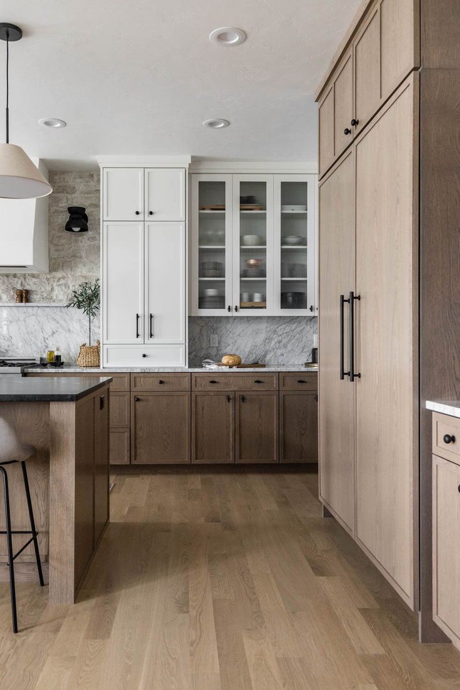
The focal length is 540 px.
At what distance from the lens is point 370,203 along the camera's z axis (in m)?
2.40

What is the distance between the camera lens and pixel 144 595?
2.38 meters

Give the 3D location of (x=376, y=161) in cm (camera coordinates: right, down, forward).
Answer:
(63, -79, 232)

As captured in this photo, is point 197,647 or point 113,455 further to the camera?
point 113,455

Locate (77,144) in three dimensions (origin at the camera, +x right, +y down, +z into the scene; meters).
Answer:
(-1.24, -1.64, 4.38)

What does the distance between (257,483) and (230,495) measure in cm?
41

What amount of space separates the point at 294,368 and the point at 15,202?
9.18 ft

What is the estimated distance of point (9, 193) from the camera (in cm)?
295

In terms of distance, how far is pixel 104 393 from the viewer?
311 centimetres

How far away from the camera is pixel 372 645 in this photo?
197 cm

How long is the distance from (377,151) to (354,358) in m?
0.96

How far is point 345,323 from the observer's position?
2.82 meters

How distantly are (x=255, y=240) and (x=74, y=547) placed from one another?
3.26 metres

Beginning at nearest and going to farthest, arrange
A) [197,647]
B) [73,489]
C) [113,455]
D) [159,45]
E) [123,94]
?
[197,647] → [73,489] → [159,45] → [123,94] → [113,455]

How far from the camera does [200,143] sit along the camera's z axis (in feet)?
14.5

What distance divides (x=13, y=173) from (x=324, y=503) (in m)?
2.49

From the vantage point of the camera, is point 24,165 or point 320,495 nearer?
point 24,165

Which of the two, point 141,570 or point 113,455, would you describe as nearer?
point 141,570

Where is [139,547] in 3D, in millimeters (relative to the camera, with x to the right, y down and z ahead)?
(-491, 1099, 2924)

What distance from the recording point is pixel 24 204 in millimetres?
4629

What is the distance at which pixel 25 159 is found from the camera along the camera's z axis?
2600 millimetres

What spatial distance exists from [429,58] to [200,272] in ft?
10.2

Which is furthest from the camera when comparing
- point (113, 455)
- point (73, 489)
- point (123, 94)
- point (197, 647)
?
point (113, 455)
